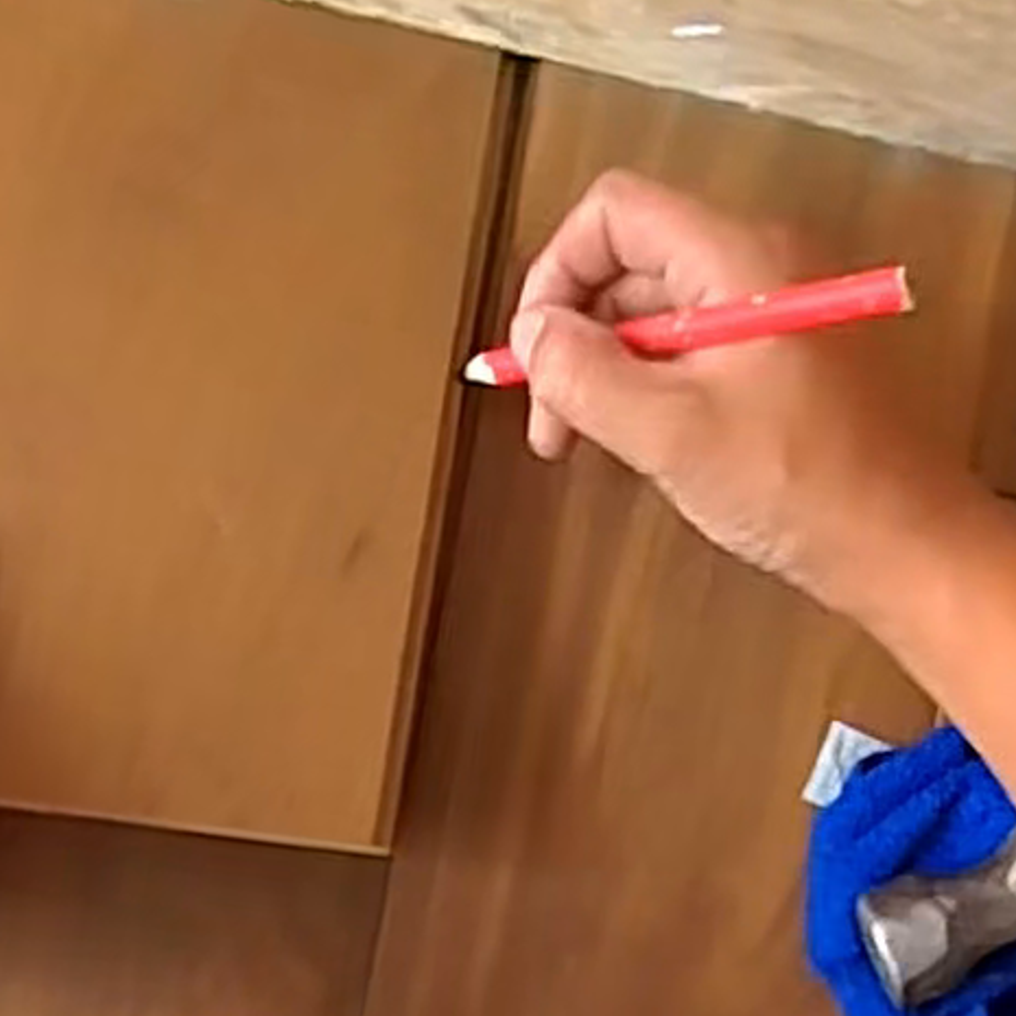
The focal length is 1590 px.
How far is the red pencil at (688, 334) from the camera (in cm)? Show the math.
Edges: (461, 375), (911, 286)
Physical size across the line of sight ≈ 11.9 cm
Size in the image = √((911 - 461)² + (375 - 286)²) = 459 px
Distance = focal length × physical size / size in the image = 1590 × 11.9 / 459 = 41.2 cm
